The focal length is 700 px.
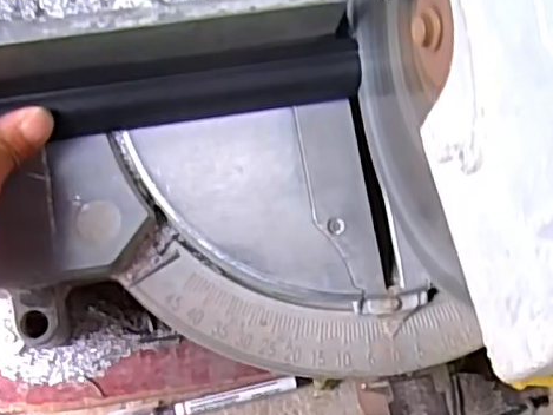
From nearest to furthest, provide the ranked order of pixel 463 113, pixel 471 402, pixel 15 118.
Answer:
pixel 463 113 < pixel 15 118 < pixel 471 402

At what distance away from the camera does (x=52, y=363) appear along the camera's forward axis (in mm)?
435

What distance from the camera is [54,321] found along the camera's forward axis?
0.39 m

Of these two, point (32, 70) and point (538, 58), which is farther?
point (32, 70)

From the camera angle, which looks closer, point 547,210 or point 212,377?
point 547,210

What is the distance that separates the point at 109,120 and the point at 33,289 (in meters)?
0.10

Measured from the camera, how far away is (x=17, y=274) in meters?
0.38

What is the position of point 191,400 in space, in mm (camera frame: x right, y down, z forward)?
(-59, 133, 474)

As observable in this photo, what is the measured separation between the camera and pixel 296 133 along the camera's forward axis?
41.6 cm

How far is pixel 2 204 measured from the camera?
1.240 ft

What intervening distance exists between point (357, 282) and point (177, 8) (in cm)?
18.1

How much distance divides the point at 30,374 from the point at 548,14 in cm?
35.9

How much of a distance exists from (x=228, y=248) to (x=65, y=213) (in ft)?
0.31

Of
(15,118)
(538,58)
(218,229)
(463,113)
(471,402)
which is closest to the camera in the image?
(538,58)

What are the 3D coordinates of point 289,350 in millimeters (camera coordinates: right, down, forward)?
(7, 84, 412)

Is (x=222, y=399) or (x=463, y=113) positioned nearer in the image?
(x=463, y=113)

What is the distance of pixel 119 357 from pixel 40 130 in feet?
0.54

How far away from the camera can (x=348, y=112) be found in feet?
1.39

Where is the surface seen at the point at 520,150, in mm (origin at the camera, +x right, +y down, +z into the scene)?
(79, -18, 240)

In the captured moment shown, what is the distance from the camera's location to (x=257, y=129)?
41.4 cm

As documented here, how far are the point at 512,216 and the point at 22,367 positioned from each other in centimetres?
31.8

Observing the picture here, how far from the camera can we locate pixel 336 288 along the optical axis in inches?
15.91

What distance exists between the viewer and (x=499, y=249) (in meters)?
0.26
